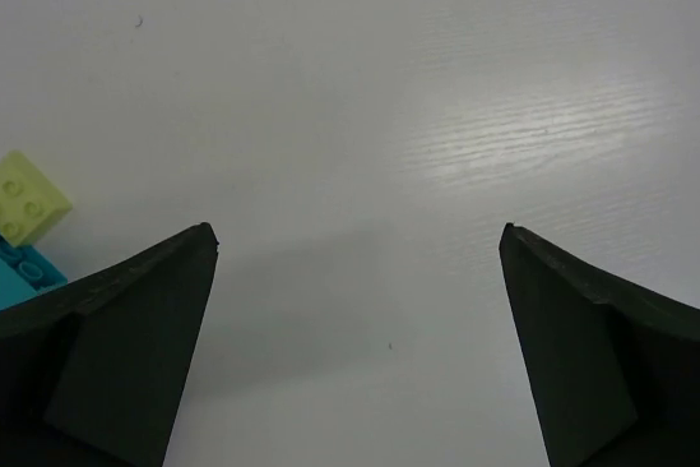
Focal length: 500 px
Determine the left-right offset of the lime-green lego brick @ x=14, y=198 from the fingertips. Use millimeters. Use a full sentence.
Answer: Centering the tool tip on the lime-green lego brick @ x=14, y=198 calls for a sideways translation of 192 millimeters to the left.
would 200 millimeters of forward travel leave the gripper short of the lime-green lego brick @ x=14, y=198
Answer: No.
